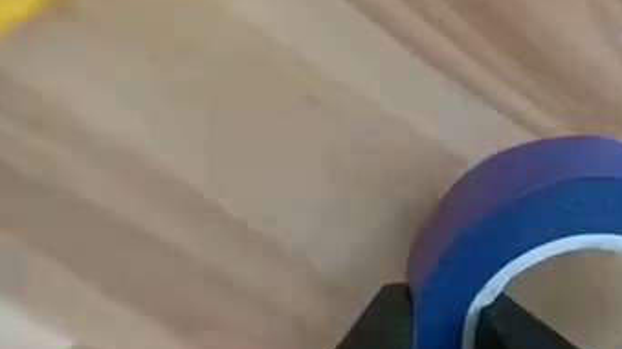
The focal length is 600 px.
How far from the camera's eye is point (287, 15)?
122mm

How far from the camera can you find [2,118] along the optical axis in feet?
0.455

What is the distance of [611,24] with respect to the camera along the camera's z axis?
112 millimetres

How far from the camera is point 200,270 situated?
14.6cm

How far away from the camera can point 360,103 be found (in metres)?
0.125

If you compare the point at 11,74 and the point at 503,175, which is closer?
the point at 503,175

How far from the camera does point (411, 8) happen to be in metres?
0.117

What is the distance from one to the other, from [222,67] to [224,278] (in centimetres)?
5.1

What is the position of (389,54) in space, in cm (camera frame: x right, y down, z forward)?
(1.6, -2.4, 12.1)

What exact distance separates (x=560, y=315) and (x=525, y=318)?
0.056 metres

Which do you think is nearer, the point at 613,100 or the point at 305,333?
the point at 613,100

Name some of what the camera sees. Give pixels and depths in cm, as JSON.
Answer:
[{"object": "purple tape roll", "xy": [597, 303], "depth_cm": 13.1}]

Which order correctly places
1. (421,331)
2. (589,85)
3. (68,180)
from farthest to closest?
(68,180), (589,85), (421,331)

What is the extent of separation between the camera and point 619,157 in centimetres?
10.0

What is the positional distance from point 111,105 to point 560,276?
0.107 meters

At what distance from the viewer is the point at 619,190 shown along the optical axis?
0.092 metres

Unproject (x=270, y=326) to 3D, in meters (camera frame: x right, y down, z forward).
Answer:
(-0.010, 0.038, 0.149)

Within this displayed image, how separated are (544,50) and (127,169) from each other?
0.307 ft
